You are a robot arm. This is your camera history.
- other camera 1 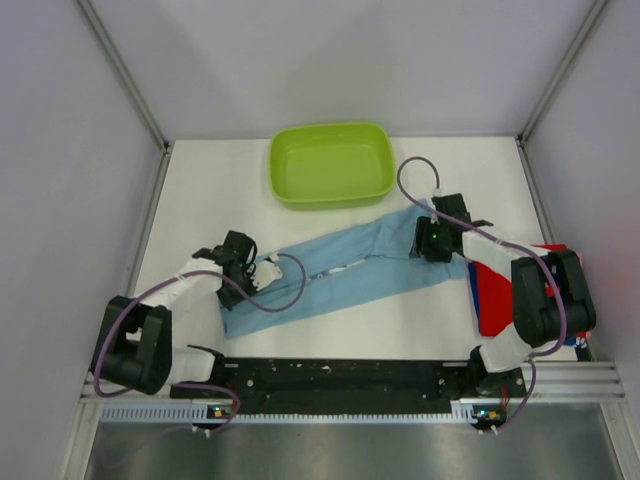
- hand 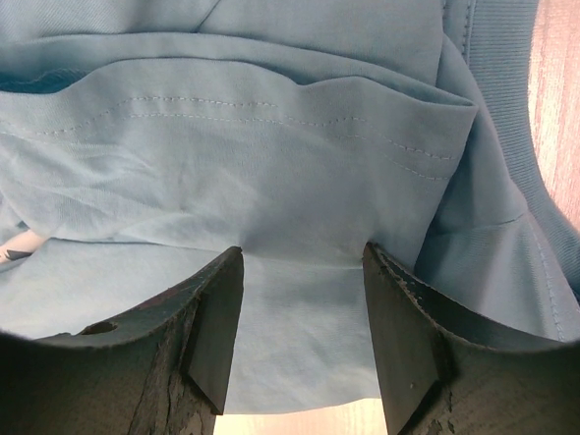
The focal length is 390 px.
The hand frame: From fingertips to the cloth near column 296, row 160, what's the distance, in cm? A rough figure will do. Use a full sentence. The gap from the gripper tips to the cloth near column 296, row 160 is around 4 cm.
